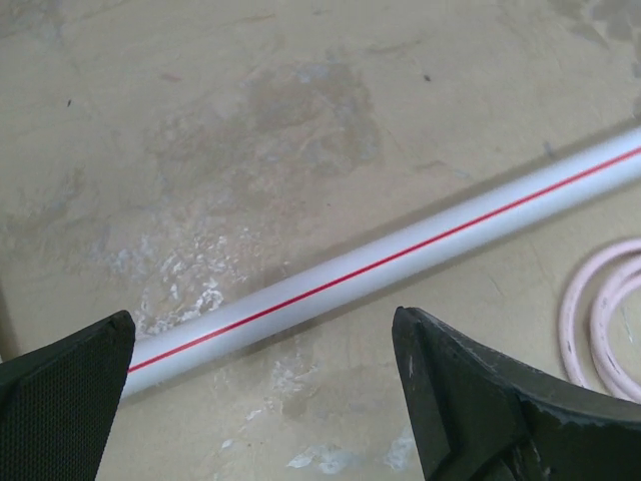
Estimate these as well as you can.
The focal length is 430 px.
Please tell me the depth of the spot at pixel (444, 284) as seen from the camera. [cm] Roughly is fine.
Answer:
I'd say 25 cm.
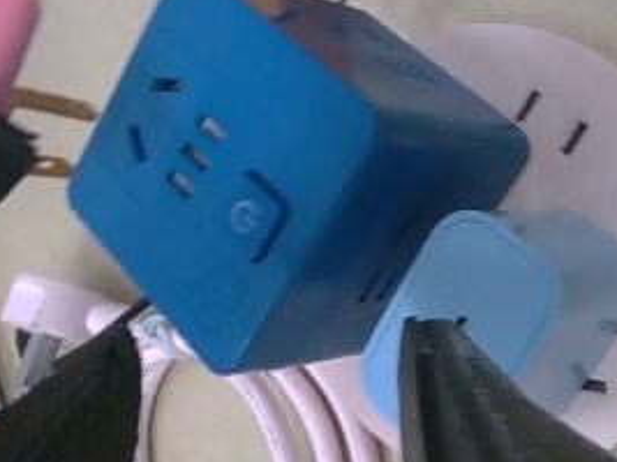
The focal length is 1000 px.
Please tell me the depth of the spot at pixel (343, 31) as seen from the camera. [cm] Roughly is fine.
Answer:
I'd say 20 cm.
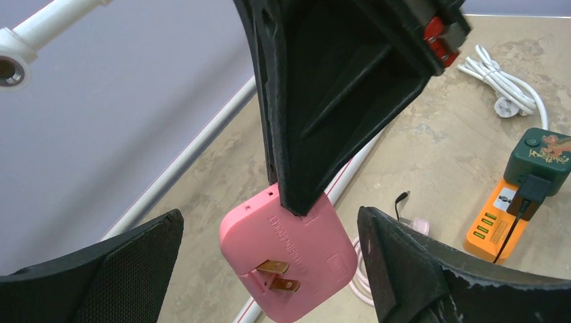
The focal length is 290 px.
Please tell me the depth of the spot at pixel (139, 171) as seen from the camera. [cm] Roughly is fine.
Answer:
I'd say 64 cm.
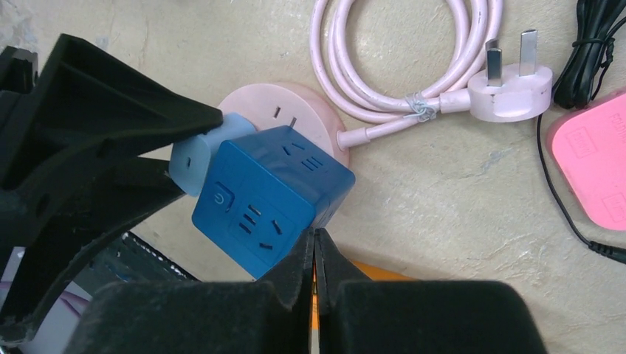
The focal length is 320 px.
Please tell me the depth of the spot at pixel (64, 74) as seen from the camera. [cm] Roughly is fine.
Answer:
I'd say 13 cm.
